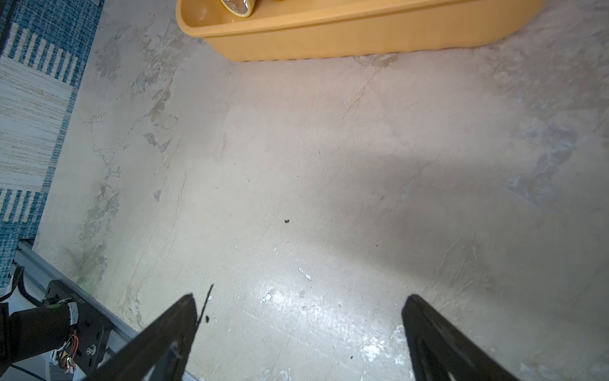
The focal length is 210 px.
After going 240 mm forward, am I still short of the box at <329, 36>? Answer yes or no.
Answer:
No.
is the box at <329, 36> more right than the gripper fingers
Answer yes or no.
Answer:
Yes.
vertical distance from gripper axis to the box at <329, 36> (end-effector frame)? I need it in mm. Tell me briefly.
Answer:
117 mm up.
